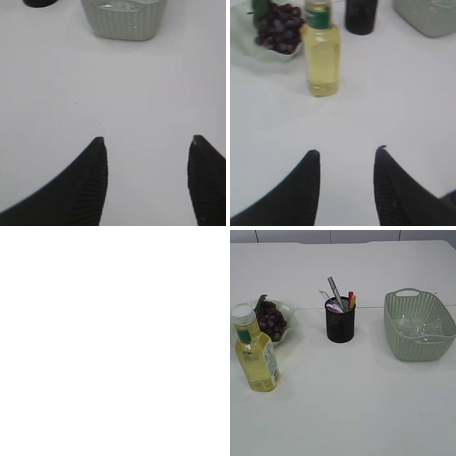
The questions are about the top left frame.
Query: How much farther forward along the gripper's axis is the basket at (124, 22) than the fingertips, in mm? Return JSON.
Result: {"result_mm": 350}
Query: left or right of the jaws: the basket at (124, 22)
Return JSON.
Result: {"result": "left"}
